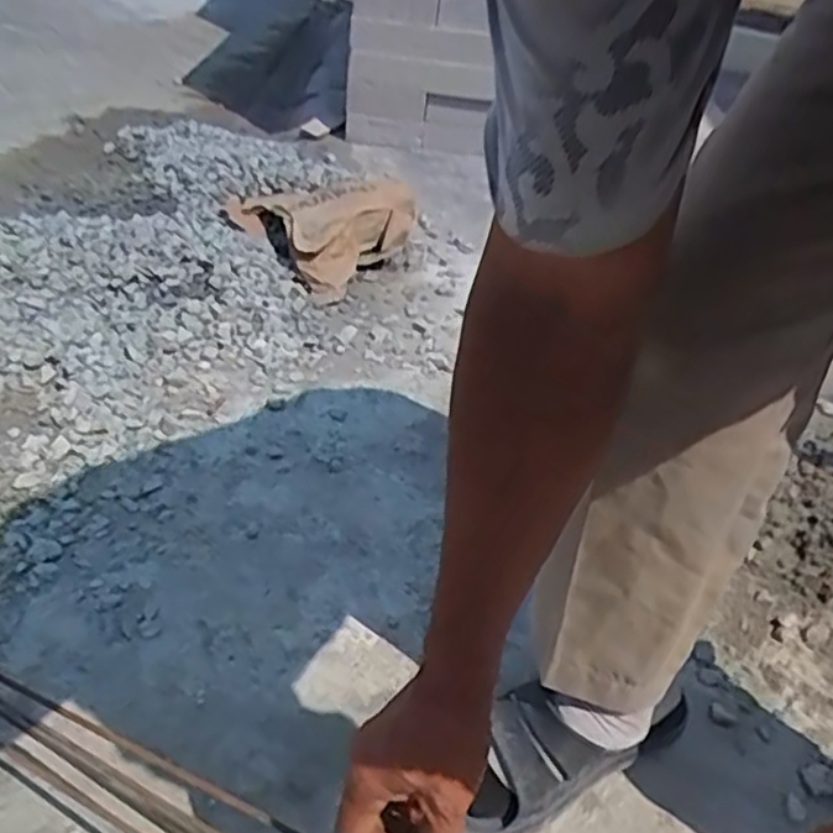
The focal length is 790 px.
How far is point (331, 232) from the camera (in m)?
1.47
